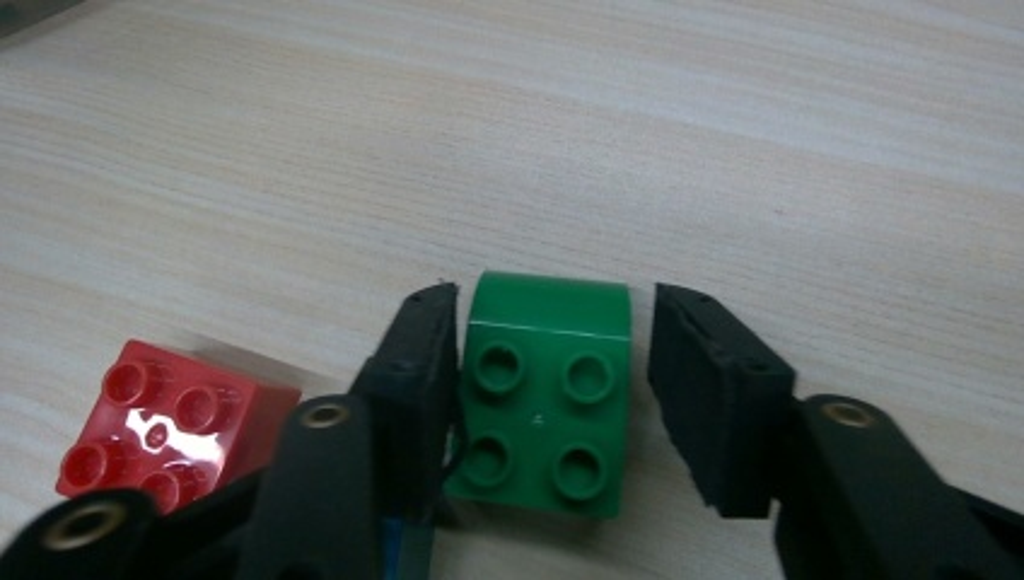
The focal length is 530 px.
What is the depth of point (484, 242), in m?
0.129
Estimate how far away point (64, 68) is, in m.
0.152
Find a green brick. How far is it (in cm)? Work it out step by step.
Position in the image: (549, 392)
Endpoints: (532, 507), (559, 279)
Apparent size = √((559 − 532)² + (507 − 279)²) = 230 px
Actual size ≈ 3.8 cm
Depth = focal length × actual size ÷ apparent size = 530 × 3.8 ÷ 230 = 8.8 cm
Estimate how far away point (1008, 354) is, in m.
0.113
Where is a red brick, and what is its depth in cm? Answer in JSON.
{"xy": [163, 424], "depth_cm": 10.3}
